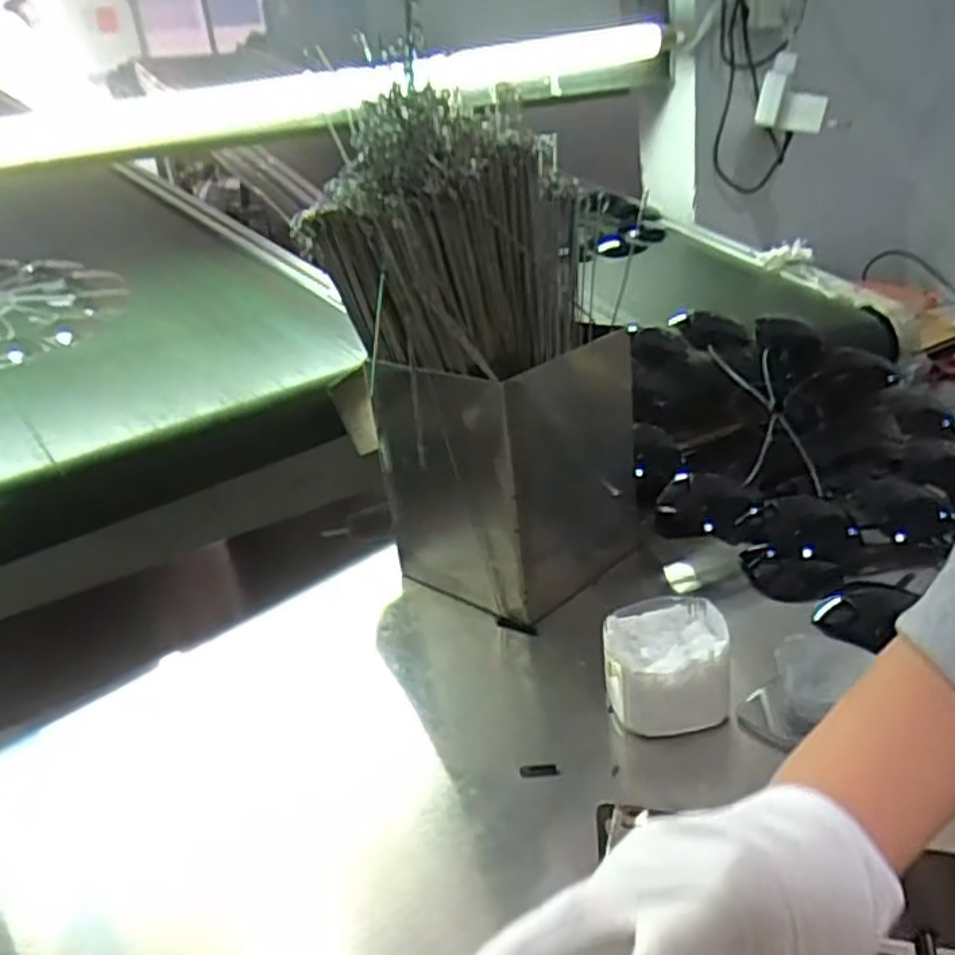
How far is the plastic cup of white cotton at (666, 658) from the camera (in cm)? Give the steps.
Opposite edges: (666, 597), (666, 738)
Actual size ≈ 9.2 cm
Apparent size = 738 − 597 = 141 px
Focal length ≈ 830 px
Depth = focal length × actual size / apparent size = 830 × 9.2 / 141 = 54.2 cm
